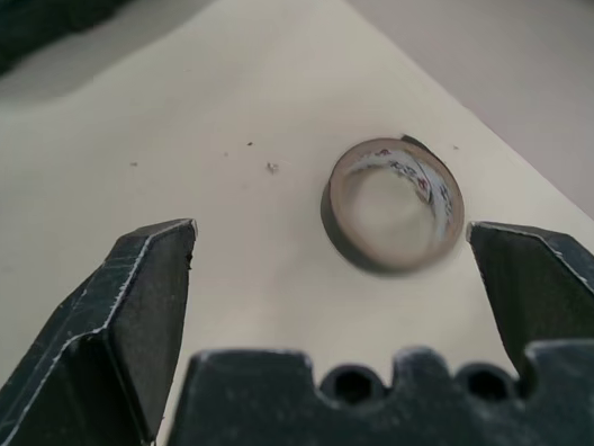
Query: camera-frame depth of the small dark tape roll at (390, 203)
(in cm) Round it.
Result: It's roughly 18 centimeters from the lens.
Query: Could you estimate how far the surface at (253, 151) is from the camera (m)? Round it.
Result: It's roughly 0.18 meters from the lens.
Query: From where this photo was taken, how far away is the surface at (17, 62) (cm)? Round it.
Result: 17 centimeters, roughly.
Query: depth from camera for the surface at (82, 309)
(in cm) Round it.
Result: 6 centimeters or so.
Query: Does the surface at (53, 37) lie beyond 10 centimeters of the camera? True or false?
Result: True.
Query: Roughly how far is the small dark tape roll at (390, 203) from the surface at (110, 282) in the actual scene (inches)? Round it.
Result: 5 inches or so.
